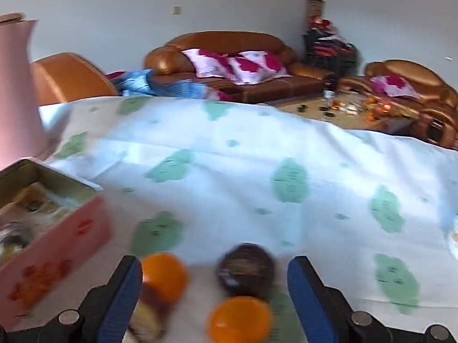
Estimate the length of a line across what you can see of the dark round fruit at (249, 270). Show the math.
True span ~ 4.2 cm
Opposite edges: (217, 267), (275, 274)
Apparent span = sqrt((275 - 217)**2 + (274 - 267)**2) = 58 px
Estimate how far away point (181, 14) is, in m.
2.587
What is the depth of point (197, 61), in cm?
235.7
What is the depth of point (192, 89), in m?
1.544
